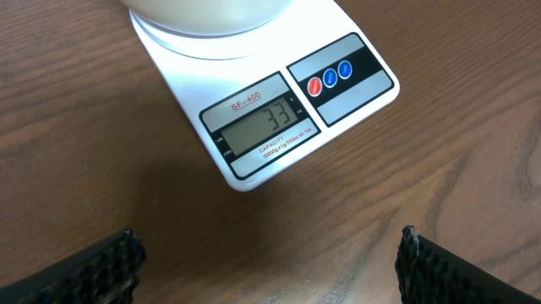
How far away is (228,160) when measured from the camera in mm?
180

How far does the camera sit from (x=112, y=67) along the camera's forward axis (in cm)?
21.9

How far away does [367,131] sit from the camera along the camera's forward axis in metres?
0.211

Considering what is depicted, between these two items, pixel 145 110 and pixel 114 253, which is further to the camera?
pixel 145 110

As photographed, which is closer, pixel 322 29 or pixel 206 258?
pixel 206 258

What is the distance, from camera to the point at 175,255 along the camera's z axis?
0.573 feet

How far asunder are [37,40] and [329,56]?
23.8 cm

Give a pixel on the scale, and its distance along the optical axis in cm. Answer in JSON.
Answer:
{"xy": [371, 84], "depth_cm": 20.6}

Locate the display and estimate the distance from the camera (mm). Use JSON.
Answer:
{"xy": [263, 127], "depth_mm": 188}

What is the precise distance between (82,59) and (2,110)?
6.6cm

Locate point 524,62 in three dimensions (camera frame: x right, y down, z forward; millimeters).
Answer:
(225, -81, 242)

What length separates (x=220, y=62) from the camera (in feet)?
0.648

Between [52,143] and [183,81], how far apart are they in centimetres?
10.5

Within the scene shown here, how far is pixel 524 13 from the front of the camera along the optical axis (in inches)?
10.33

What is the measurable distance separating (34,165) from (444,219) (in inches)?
11.40

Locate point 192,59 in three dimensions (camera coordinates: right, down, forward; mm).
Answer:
(-58, -67, 197)

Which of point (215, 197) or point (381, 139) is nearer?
point (215, 197)

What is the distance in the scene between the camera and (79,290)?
0.069 meters

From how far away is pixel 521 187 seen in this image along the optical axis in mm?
202
